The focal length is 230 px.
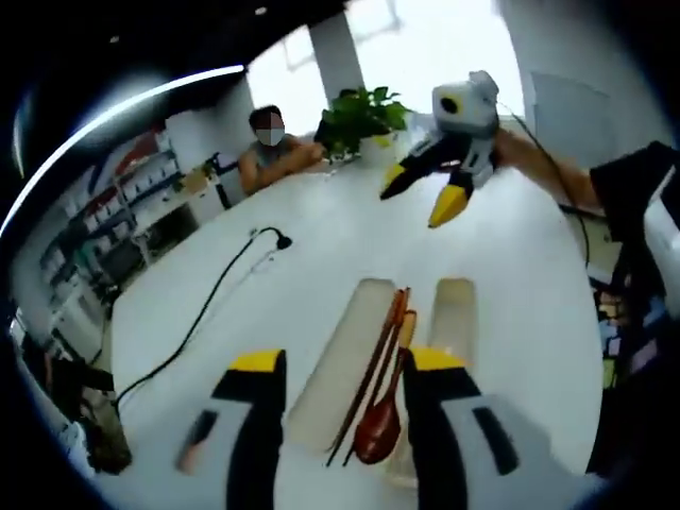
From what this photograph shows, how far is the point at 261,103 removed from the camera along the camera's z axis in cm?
313.6

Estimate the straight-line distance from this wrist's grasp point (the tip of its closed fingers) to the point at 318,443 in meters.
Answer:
0.133

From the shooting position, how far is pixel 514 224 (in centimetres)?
34.9

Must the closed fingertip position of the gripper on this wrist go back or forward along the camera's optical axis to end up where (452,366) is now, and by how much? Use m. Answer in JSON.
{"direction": "back", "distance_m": 0.040}

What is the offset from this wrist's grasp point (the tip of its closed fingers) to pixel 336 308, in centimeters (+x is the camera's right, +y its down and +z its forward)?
(-1.1, 2.4, 17.3)

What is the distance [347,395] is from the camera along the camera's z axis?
192 mm

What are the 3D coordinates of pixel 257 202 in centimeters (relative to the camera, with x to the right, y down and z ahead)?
(-36.5, -21.3, 85.0)

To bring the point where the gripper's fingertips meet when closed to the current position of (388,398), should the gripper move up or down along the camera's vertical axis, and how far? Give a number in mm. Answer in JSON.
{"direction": "down", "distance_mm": 86}

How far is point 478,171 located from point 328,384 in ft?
0.905

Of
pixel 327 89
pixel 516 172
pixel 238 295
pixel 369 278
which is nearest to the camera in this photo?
pixel 369 278

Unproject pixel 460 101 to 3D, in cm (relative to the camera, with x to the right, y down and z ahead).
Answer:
(12.2, -16.3, 17.3)

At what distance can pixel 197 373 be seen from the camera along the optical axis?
0.773 feet

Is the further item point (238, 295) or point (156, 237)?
point (156, 237)

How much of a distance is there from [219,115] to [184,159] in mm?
1365

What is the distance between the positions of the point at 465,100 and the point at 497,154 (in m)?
0.085

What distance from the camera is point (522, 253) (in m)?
0.283

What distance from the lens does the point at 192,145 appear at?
3486 mm

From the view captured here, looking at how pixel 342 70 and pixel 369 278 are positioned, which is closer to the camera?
pixel 369 278

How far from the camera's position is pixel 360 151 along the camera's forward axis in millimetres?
920

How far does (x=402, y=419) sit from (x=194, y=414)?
0.831ft

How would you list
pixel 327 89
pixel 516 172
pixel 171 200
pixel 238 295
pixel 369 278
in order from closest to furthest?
pixel 369 278 → pixel 238 295 → pixel 516 172 → pixel 171 200 → pixel 327 89

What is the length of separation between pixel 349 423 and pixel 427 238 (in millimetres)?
321

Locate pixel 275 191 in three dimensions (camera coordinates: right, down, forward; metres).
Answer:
(-0.308, -0.271, 0.912)

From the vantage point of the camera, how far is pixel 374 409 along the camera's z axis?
0.169 m

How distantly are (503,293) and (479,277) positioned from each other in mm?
45

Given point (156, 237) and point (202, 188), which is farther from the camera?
point (156, 237)

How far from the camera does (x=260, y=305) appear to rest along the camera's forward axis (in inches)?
13.16
